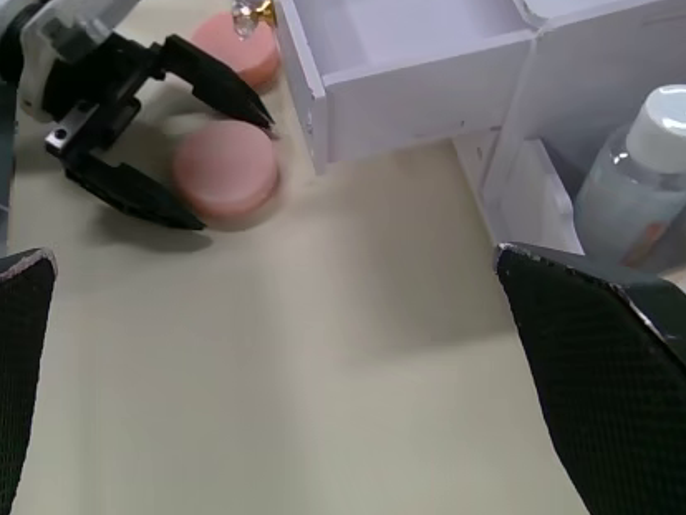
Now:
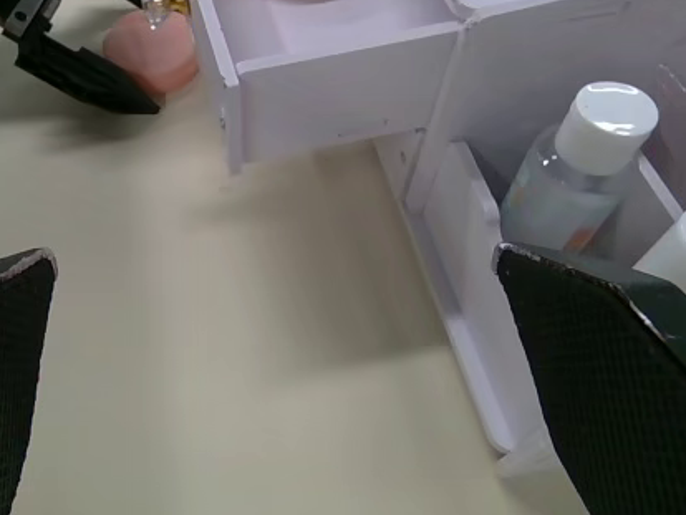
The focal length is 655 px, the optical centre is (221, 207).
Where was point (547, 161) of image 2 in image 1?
[617, 159]
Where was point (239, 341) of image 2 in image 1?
[325, 325]
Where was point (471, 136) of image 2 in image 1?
[546, 134]
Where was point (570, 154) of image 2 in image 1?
[640, 153]
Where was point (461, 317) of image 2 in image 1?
hidden
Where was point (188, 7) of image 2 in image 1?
[274, 20]
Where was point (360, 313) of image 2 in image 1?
[439, 300]
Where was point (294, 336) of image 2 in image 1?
[376, 321]
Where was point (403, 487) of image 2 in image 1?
[480, 461]
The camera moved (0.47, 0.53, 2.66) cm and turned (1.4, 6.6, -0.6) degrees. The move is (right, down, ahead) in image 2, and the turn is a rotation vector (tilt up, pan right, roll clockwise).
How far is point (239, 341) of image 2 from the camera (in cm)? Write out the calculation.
In image 1: (325, 325)
Lens distortion: small
With the camera's turn undone = (325, 325) rotated by (-1.4, -6.6, 0.6) degrees = (248, 341)
Shift in x = 248 − 239 = 9 px, too small to triangulate
Depth ≈ 27.2 cm
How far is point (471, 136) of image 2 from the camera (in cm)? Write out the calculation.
In image 1: (546, 134)
Lens distortion: small
With the camera's turn undone = (546, 134) rotated by (-1.4, -6.6, 0.6) degrees = (457, 156)
Shift in y = 156 − 136 = 20 px
Pixels from centre = 156 − 207 = -51 px
Depth = (focal length × move down − pixels from centre × move ahead) / shift = (655 × 0.53 − (-51) × 2.66) / 20 = (347.15 − (-135.66)) / 20 = 482.81 / 20 = 24.1 cm
